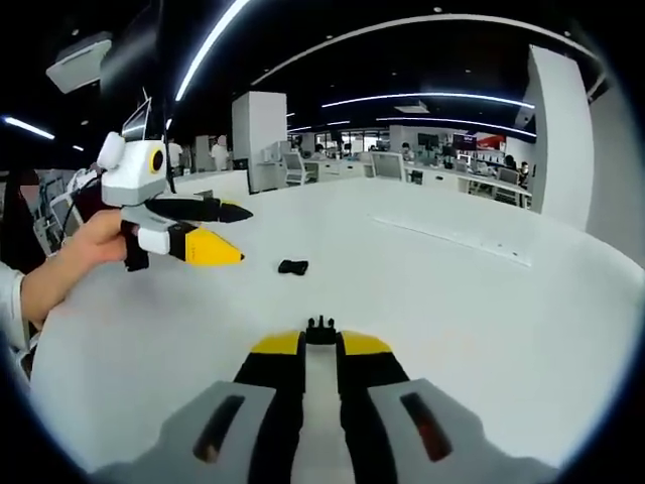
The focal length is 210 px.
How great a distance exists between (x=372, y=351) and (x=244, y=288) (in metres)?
0.15

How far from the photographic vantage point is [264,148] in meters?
4.79

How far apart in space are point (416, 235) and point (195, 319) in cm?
31.1

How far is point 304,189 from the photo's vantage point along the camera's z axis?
707mm

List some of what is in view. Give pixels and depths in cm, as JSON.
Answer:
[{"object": "white desk", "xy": [484, 303], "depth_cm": 15.2}]

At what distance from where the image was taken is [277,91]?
14.839 feet

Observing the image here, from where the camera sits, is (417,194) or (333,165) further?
(333,165)

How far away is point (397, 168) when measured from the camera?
7.262 ft

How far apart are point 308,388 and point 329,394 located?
0.040ft

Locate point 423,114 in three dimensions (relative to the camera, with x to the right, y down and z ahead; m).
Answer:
(2.555, -3.166, 4.164)

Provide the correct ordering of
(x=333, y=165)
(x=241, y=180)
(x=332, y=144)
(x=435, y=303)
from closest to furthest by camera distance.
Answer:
(x=435, y=303), (x=241, y=180), (x=333, y=165), (x=332, y=144)

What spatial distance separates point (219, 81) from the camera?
3.22 metres

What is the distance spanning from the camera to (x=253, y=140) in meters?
4.60

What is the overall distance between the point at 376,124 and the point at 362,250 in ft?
18.46

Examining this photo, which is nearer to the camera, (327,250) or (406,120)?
(327,250)

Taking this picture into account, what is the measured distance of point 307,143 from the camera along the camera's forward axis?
535.8cm

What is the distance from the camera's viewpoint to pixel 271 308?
0.17m

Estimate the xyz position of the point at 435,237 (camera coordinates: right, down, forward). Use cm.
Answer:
(17.9, -0.6, 29.9)
